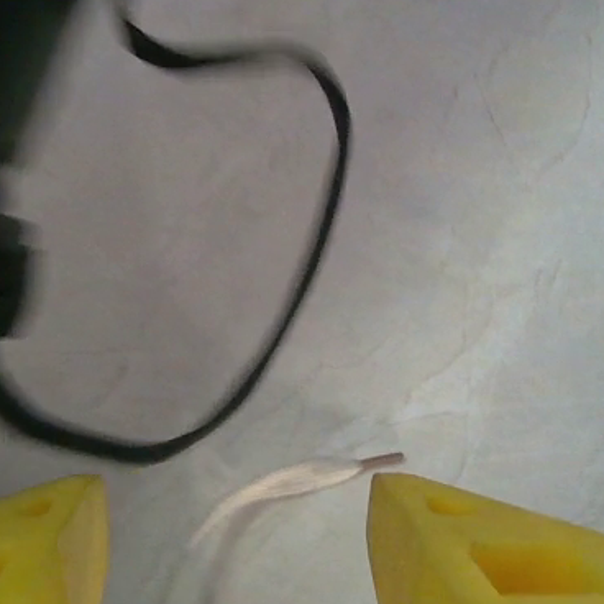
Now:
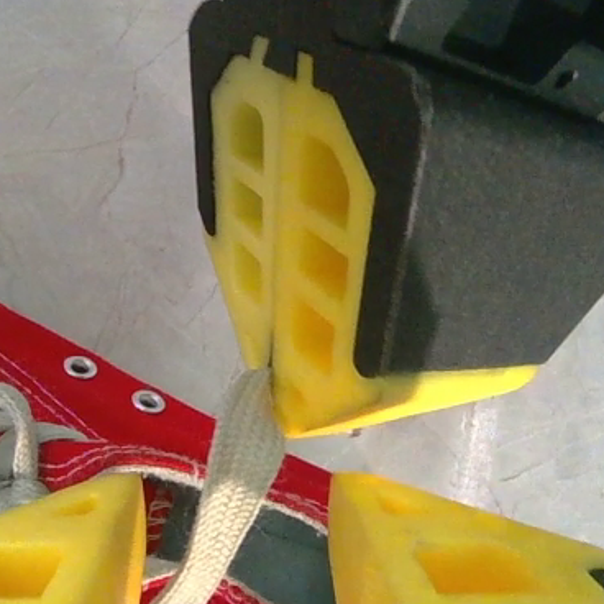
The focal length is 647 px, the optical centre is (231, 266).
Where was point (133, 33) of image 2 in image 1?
[173, 249]
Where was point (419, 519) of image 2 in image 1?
on the gripper
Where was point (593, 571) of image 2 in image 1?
on the gripper
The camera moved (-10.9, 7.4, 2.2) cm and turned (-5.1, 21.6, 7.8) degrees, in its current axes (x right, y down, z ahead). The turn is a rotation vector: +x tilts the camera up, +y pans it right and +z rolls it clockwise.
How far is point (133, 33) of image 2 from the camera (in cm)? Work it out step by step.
Match in image 1: (173, 249)
Lens distortion: small
With the camera's turn undone = (173, 249) rotated by (5.1, -21.6, -7.8) degrees = (-102, 212)
Shift in x = -102 − 133 = -235 px
Pixels from centre = -102 − 231 = -333 px
Depth = (focal length × move right − pixels from centre × move ahead) / shift = (647 × (-10.9) − (-333) × 2.2) / (-235) = (-7052.3 − (-732.6)) / (-235) = -6319.7 / (-235) = 26.9 cm
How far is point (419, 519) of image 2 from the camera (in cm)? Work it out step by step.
Match in image 1: it moves with the camera, so can't triangulate
Depth ≈ 7.5 cm
